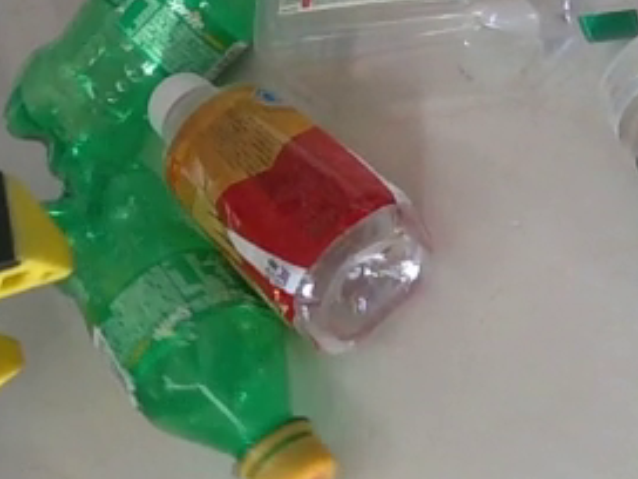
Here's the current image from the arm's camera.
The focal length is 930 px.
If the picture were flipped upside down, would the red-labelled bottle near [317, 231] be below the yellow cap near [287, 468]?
yes
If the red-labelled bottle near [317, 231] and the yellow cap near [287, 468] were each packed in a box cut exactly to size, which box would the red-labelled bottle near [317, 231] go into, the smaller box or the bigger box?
the bigger box
